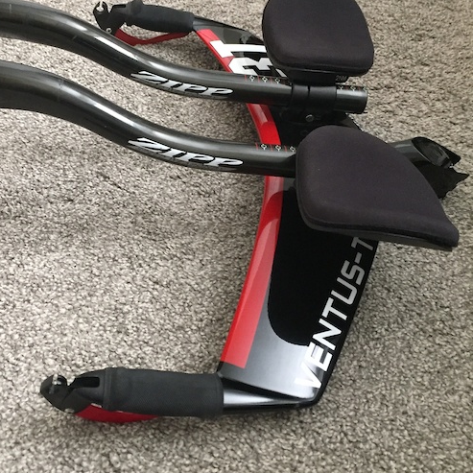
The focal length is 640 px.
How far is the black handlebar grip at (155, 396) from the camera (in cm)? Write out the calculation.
Endpoints: (104, 389), (223, 397)
True size ≈ 6.9 cm
Size in the image = √((223 − 104)² + (397 − 389)²) = 119 px
Depth = focal length × true size / size in the image = 640 × 6.9 / 119 = 37.1 cm
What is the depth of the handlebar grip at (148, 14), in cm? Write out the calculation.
Endpoints: (111, 8), (193, 26)
True size ≈ 8.5 cm
Size in the image = √((193 − 111)² + (26 − 8)²) = 84 px
Depth = focal length × true size / size in the image = 640 × 8.5 / 84 = 64.8 cm
